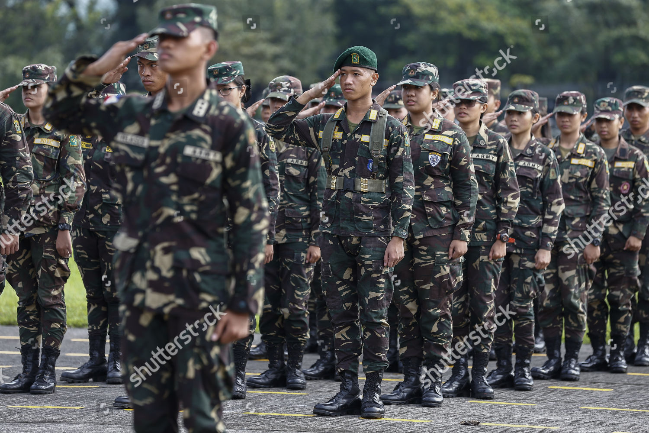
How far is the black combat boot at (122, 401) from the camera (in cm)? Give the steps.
Edges: (113, 403), (131, 403)
True size ≈ 13.4 cm
Size in the image = 131 − 113 = 18 px
Focal length ≈ 1730 px
Depth = focal length × true size ÷ size in the image = 1730 × 13.4 ÷ 18 = 1287.9 cm
